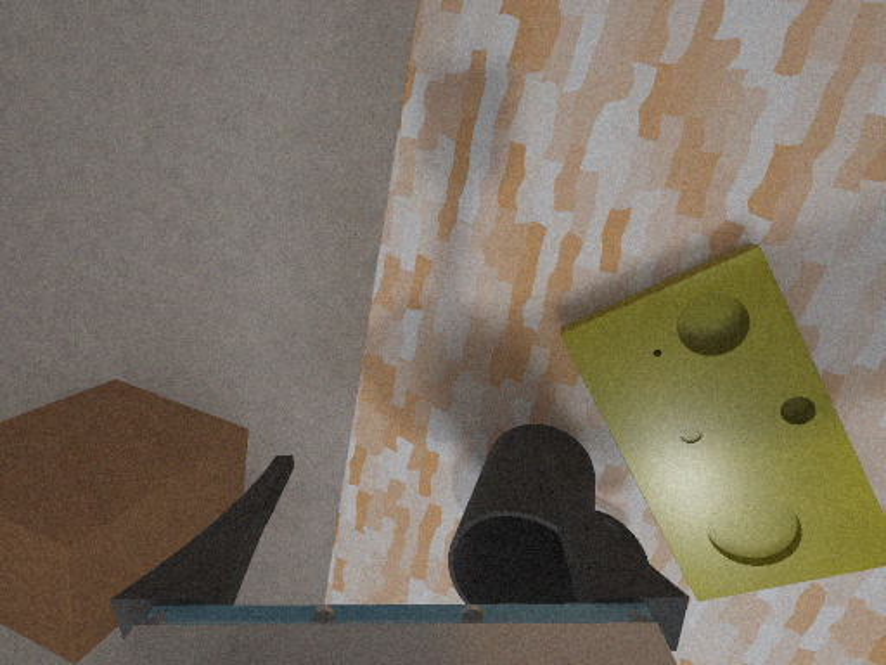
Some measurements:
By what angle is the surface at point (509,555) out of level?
90°
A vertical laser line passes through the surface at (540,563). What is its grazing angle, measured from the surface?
0°
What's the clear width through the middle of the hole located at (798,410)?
18mm
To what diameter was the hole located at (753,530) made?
54mm
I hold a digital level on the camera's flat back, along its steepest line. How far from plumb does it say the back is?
67°
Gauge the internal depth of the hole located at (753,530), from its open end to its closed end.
8mm
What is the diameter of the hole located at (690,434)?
13mm
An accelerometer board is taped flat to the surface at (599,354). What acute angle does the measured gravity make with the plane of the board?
90°
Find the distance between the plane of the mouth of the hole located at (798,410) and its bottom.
13mm
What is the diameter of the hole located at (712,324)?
39mm
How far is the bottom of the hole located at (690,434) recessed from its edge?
3mm
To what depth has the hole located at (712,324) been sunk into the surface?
14mm
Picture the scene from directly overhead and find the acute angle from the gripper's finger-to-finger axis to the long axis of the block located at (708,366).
60°
